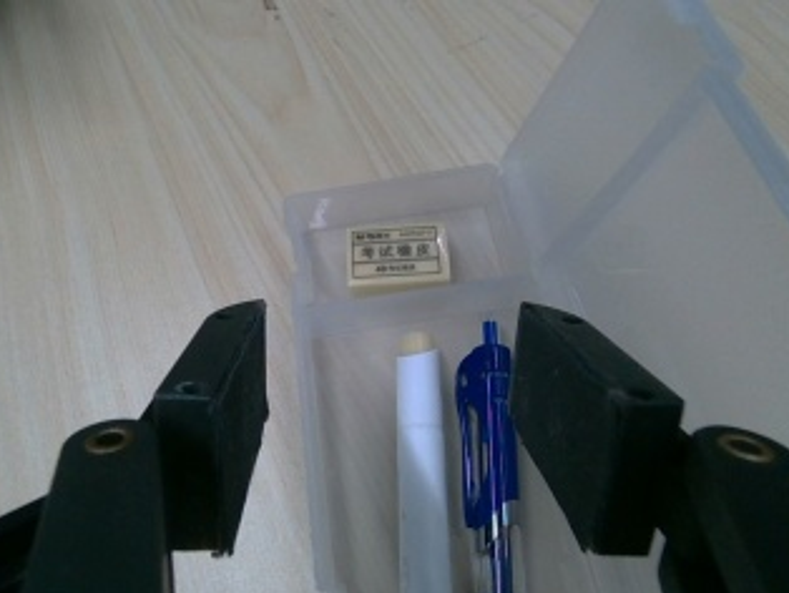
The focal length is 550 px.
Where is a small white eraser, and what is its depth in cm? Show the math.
Position in the image: (398, 255)
Endpoints: (348, 258), (448, 258)
Size in pixels = 448 − 348 = 100 px
Physical size ≈ 3.2 cm
Depth = focal length × physical size / size in pixels = 550 × 3.2 / 100 = 17.6 cm
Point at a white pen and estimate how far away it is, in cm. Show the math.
Position in the image: (420, 463)
Endpoints: (398, 471), (443, 469)
Size in pixels = √((443 − 398)² + (471 − 469)²) = 45 px
Physical size ≈ 1.2 cm
Depth = focal length × physical size / size in pixels = 550 × 1.2 / 45 = 14.7 cm
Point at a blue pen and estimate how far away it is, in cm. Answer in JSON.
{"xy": [483, 440], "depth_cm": 14.8}
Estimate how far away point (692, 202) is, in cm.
10.6
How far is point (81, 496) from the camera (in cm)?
5.7
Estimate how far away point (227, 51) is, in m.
0.25
